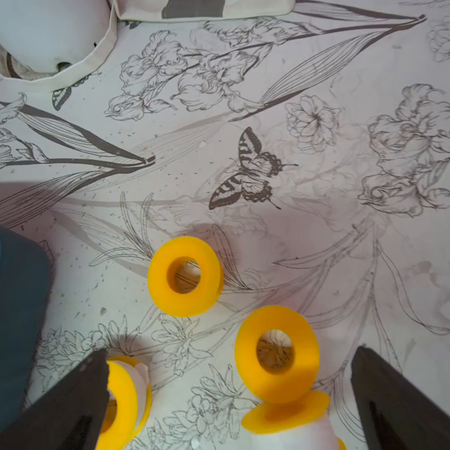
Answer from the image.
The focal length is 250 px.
The lateral offset of the tape @ (185, 249) from the gripper fingertips is 0.038 m left.
For the TCP to aim directly at the yellow spool @ (125, 428), the required in-plane correction is 0.072 m left and 0.106 m down.
